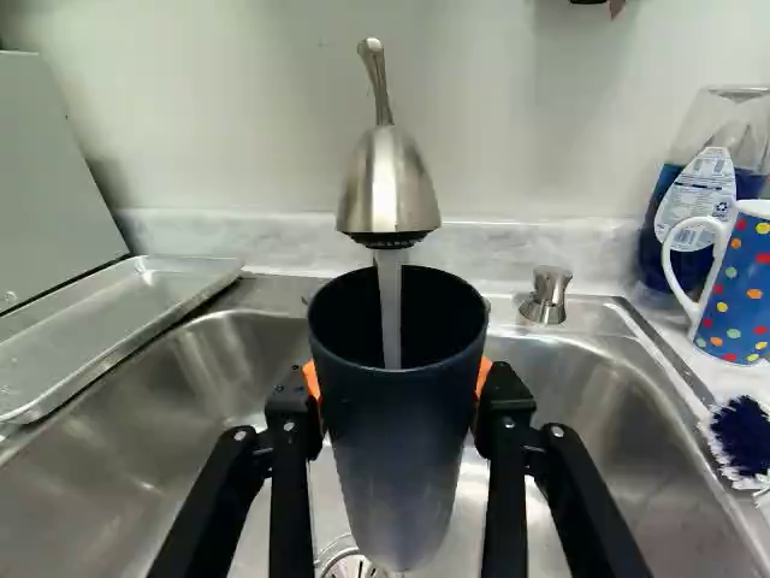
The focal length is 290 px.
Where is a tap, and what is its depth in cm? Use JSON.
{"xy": [544, 307], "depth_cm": 33.9}
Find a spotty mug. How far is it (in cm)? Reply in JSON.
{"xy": [720, 322], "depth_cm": 26.6}
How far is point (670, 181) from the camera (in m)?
0.305
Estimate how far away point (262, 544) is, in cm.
32.6
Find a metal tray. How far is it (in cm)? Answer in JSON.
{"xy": [70, 336], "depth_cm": 34.7}
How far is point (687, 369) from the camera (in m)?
0.267
